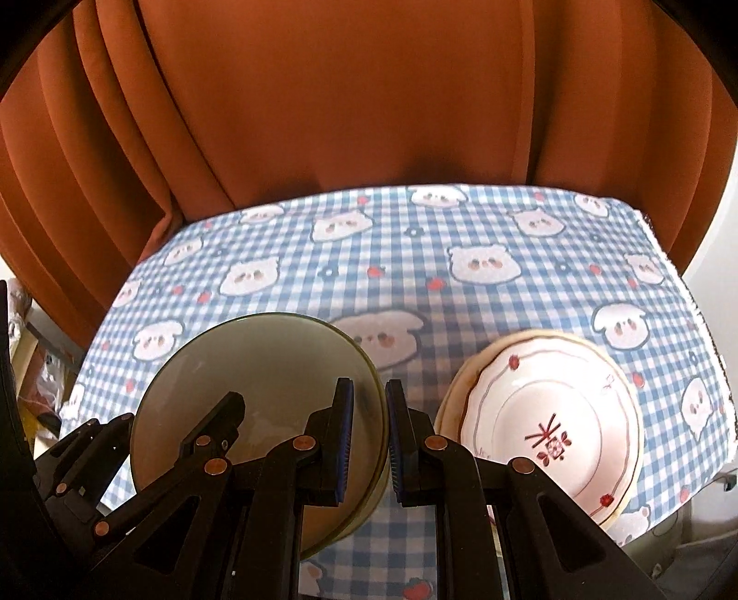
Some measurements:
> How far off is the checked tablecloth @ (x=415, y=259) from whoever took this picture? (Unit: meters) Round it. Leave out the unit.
0.37
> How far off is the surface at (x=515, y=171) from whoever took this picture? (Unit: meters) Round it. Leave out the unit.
0.43
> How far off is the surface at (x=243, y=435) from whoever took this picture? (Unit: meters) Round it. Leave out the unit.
0.15
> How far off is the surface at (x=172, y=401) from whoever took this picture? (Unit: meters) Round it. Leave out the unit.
0.12
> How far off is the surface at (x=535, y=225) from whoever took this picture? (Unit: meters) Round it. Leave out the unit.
0.40
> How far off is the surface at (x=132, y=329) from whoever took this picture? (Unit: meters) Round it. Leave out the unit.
0.37
